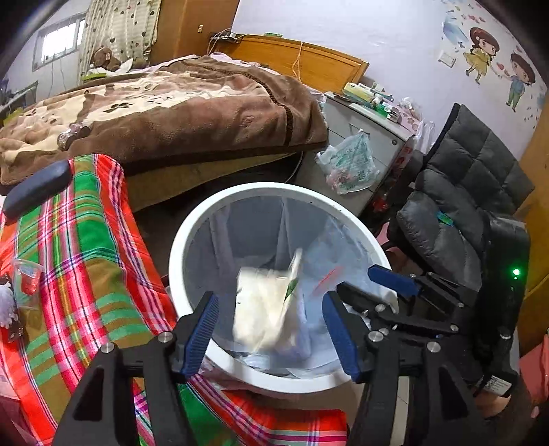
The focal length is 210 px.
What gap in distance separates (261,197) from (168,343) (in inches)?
8.56

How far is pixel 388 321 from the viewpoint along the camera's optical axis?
0.12 m

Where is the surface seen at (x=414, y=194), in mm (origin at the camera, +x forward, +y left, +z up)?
(572, -468, 154)

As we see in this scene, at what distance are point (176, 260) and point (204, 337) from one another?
95mm

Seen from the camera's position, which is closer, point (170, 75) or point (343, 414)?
point (343, 414)

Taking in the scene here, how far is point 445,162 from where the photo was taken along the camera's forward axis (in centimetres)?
51.5

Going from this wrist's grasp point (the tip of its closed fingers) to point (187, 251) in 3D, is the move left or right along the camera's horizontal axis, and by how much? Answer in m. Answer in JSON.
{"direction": "left", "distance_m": 0.078}

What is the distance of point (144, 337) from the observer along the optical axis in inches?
5.16

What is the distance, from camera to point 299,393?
124 mm

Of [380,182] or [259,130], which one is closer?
[259,130]

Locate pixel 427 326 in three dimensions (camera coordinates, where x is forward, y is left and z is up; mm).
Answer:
(103, -102, -56)

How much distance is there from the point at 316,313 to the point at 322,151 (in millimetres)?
769

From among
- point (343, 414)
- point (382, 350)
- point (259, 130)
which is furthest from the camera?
point (259, 130)

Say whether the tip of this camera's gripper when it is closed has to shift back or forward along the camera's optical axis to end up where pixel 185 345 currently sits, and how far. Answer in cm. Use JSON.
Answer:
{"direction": "back", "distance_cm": 5.8}

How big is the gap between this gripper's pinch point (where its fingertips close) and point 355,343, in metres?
0.07

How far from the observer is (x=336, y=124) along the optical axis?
29.89 inches

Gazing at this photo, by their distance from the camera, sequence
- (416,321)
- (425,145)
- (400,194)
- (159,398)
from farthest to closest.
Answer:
(425,145)
(400,194)
(416,321)
(159,398)

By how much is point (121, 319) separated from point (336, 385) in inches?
6.90

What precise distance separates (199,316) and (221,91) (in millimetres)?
924

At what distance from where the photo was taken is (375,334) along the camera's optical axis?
75 millimetres

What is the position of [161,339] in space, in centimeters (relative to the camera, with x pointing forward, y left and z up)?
(7.2, 4.6, -4.1)

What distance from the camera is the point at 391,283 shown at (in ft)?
0.58

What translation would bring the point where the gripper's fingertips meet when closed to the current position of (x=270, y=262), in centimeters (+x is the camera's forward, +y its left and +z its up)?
(22.2, 0.3, -0.2)

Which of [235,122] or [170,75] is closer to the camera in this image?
[235,122]

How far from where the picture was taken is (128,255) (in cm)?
23.5

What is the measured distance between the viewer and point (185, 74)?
912 millimetres

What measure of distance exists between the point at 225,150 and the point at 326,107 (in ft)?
1.60
